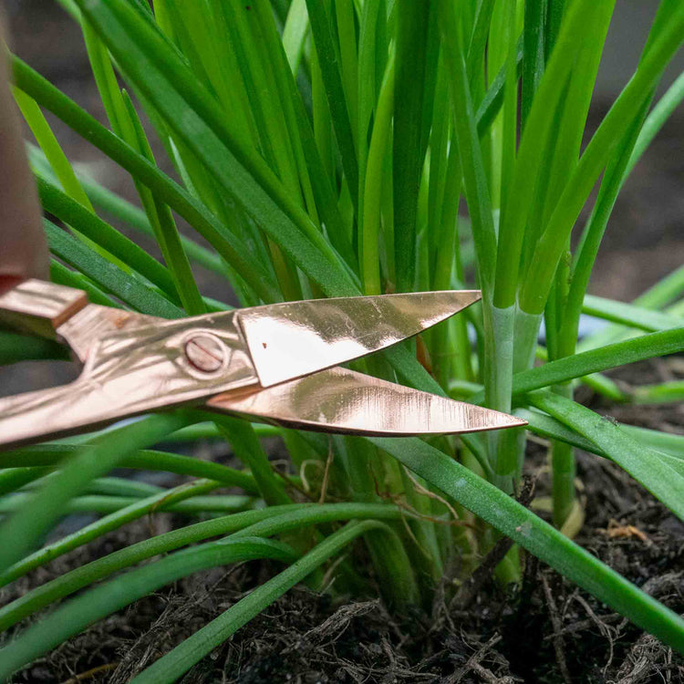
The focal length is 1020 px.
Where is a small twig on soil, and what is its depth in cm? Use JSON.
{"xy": [490, 558], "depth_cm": 17.2}
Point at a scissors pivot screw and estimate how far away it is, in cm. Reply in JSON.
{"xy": [205, 353], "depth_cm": 13.8}
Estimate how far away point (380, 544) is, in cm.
18.1
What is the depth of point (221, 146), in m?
0.140
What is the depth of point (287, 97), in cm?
15.5
